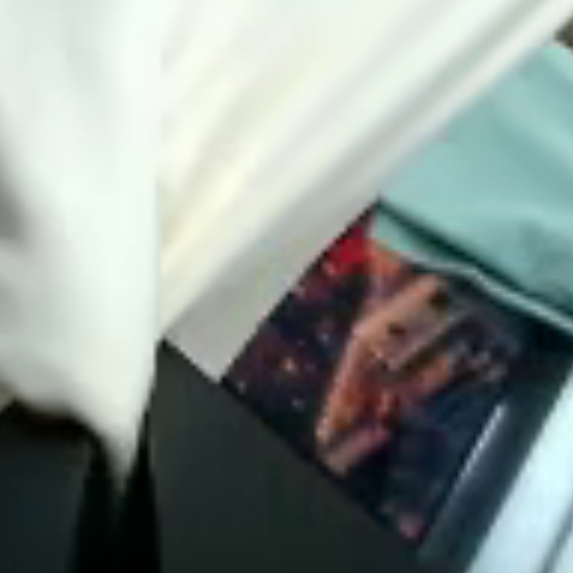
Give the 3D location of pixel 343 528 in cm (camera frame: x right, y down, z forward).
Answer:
(0.5, 2.1, 13.1)

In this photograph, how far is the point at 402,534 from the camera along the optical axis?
766mm

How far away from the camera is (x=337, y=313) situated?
0.81 metres

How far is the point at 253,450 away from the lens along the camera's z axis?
5.62 inches

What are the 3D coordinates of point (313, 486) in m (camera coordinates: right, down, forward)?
(0.002, 0.019, 0.137)

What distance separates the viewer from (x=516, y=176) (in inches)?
35.03

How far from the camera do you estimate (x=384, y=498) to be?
76.9 cm

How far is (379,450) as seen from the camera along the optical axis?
2.558 feet

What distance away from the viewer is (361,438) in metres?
0.78

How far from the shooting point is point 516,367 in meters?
0.86

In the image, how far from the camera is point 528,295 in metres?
0.87

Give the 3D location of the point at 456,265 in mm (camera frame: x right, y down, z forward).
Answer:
(99, -13, 862)
